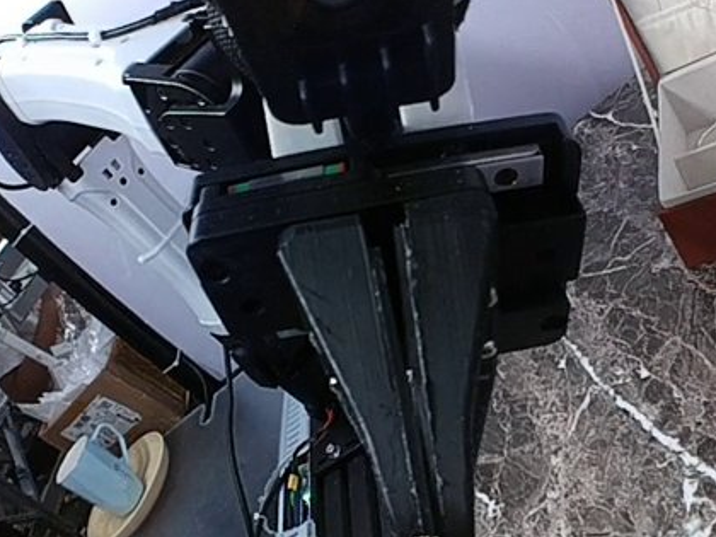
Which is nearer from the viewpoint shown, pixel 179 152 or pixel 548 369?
pixel 179 152

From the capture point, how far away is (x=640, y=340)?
0.369 meters

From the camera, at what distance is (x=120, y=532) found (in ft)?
2.244

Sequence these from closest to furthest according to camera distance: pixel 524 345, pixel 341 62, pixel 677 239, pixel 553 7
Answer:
pixel 341 62 → pixel 524 345 → pixel 677 239 → pixel 553 7

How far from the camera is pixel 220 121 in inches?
8.91

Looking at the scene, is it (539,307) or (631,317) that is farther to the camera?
(631,317)

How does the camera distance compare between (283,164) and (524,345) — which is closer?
(283,164)

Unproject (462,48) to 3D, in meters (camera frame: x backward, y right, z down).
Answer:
(-0.643, 0.120, -0.257)

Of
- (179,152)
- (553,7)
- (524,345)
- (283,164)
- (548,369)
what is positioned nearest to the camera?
(283,164)

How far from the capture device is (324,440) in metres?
0.540

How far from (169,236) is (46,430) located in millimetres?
578

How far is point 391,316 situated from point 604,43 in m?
0.667

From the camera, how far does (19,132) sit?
0.375m

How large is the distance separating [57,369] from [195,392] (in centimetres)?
25.5

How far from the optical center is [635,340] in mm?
372

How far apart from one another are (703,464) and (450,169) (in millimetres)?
258

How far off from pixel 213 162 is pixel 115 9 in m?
0.482

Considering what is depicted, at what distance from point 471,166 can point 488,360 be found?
0.168 feet

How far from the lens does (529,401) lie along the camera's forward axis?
0.409 metres

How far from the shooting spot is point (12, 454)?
3.136 meters

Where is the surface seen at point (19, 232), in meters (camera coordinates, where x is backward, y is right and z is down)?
(-0.699, -0.457, -0.047)

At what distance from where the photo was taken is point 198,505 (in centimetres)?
64.2

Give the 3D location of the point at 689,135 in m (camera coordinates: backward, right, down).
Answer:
(-0.434, 0.281, -0.114)
